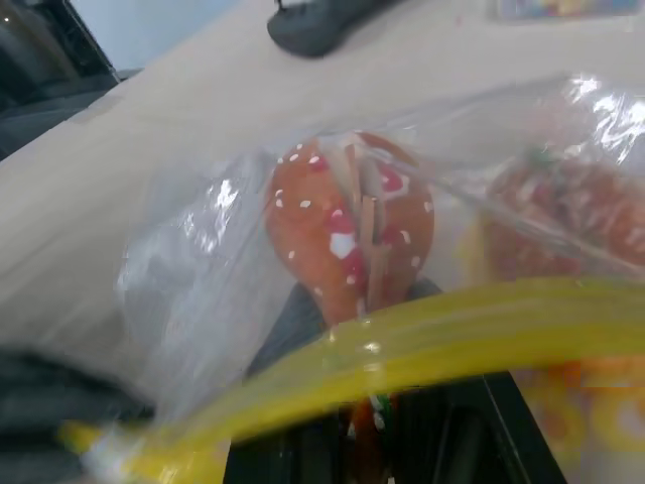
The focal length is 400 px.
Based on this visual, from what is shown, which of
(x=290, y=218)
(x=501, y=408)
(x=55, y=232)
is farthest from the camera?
(x=55, y=232)

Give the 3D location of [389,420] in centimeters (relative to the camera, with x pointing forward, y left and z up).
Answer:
(6.7, -1.2, -3.0)

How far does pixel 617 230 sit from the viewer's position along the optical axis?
0.381 feet

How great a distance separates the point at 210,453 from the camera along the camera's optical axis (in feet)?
0.20

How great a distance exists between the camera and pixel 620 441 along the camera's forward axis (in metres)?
0.09

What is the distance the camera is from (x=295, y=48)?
35.8 centimetres

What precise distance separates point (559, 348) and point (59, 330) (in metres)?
0.22

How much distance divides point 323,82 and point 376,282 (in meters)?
0.27

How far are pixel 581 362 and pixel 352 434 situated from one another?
5.4cm

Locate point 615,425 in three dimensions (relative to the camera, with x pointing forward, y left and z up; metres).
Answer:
(0.089, -0.068, -0.042)

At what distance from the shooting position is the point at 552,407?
8.4 cm

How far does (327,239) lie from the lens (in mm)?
79

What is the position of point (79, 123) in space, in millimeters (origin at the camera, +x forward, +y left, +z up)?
(485, 297, 149)

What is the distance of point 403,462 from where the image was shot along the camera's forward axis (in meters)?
0.06

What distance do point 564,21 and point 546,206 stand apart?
196mm

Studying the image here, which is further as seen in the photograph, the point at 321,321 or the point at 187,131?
the point at 187,131

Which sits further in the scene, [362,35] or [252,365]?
[362,35]

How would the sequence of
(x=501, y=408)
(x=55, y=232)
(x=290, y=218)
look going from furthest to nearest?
(x=55, y=232) > (x=290, y=218) > (x=501, y=408)

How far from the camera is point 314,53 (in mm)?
348

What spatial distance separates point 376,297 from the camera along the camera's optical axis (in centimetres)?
7.1

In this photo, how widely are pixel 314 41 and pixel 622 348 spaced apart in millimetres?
337

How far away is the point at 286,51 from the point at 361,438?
386mm

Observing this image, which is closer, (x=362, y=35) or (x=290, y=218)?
(x=290, y=218)
